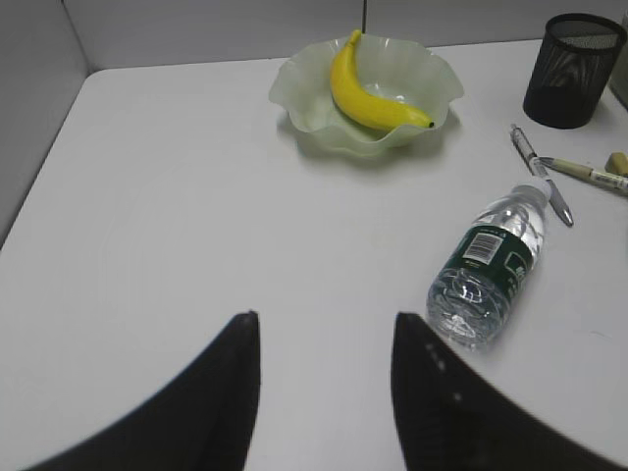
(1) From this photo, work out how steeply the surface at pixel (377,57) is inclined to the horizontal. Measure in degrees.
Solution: 61
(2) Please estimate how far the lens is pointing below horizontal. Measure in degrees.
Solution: 49
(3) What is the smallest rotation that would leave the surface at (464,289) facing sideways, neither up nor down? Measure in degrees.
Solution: 58
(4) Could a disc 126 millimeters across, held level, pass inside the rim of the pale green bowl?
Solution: yep
